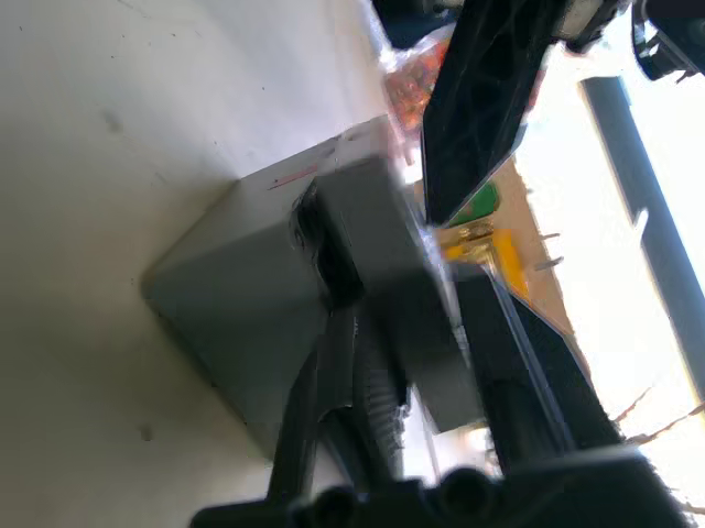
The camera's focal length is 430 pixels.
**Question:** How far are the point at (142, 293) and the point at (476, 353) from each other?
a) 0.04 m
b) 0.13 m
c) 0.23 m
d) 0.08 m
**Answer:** d) 0.08 m

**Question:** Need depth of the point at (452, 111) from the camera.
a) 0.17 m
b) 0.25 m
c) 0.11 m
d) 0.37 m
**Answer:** c) 0.11 m

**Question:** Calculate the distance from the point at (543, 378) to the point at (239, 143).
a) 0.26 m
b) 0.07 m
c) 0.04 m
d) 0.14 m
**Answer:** d) 0.14 m

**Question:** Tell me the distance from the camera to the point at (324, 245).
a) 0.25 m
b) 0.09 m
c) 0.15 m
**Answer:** b) 0.09 m

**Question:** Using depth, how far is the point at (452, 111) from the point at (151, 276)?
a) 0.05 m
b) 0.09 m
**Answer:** b) 0.09 m

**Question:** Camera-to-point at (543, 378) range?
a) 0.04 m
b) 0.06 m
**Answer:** b) 0.06 m

